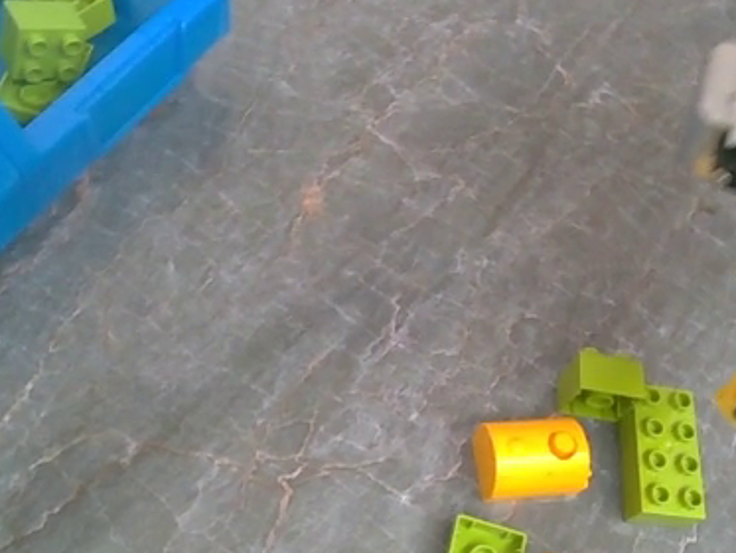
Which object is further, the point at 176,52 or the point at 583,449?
the point at 176,52

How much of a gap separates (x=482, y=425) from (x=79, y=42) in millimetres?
267

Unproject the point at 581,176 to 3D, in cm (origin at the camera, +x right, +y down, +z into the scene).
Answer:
(12.6, -5.8, 45.4)

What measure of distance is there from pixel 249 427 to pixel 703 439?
22.4 cm

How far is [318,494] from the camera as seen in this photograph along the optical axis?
33.7cm

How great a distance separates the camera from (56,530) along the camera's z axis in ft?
1.034

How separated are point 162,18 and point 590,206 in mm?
248

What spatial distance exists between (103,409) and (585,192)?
28.4 centimetres

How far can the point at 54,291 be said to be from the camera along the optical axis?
0.370 m

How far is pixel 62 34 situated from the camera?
0.388 m

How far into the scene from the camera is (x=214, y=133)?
431mm

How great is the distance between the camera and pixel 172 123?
430mm

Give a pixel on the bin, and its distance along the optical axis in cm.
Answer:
[101,107], 36.9 cm

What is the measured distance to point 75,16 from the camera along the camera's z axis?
393 millimetres

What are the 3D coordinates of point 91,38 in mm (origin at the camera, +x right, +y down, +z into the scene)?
(-152, -130, 447)

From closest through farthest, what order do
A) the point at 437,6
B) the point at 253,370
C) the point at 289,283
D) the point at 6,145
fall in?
the point at 6,145 → the point at 253,370 → the point at 289,283 → the point at 437,6

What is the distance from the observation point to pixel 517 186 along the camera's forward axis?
1.455 ft

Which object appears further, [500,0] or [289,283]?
[500,0]
